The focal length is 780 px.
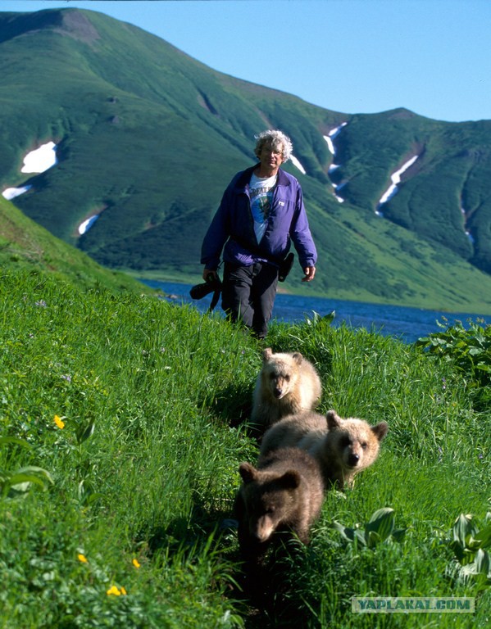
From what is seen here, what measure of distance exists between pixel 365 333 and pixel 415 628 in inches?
234

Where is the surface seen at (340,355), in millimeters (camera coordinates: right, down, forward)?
(1153, 492, 9484)

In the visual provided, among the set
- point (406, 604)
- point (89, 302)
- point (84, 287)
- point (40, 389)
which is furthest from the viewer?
point (84, 287)

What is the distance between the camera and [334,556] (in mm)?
5438

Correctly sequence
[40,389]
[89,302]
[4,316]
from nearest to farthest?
[40,389], [4,316], [89,302]

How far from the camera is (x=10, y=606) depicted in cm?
384

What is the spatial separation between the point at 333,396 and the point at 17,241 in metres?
27.1

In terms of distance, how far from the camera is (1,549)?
13.6ft

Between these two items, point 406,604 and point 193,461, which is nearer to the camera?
point 406,604

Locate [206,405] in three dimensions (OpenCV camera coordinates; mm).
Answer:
(-415, 983, 8414)

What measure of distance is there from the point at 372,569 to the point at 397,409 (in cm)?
387

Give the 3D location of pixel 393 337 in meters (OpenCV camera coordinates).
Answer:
(2.11, 0.33, 11.17)

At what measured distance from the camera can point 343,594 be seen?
5125 millimetres

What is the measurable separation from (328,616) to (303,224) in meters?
6.39

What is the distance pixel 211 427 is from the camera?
7.83 m

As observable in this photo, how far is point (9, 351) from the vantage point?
6820 mm

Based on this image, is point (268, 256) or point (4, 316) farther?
point (268, 256)

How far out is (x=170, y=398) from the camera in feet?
25.7

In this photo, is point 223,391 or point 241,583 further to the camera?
point 223,391

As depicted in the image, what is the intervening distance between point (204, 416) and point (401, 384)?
2702 millimetres

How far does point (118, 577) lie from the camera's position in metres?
4.48

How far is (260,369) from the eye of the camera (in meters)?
9.38

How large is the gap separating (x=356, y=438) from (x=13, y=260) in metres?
13.8
